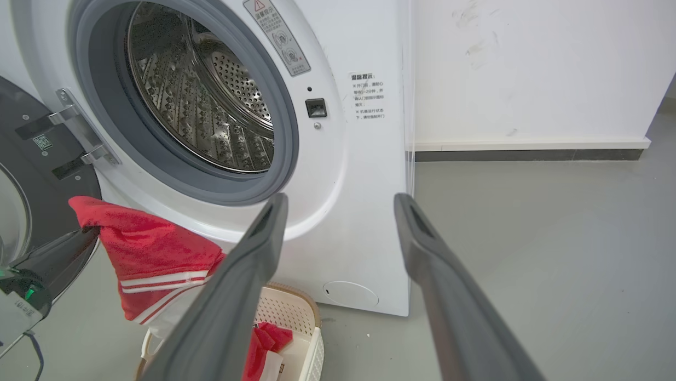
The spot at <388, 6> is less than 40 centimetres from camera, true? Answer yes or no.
Yes
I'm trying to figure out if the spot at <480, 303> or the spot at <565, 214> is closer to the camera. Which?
Of the spot at <480, 303> and the spot at <565, 214>, the one in front from the camera's view is the spot at <480, 303>.
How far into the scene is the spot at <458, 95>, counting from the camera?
Along the camera's viewing axis, the spot at <458, 95> is 80.7 centimetres out.
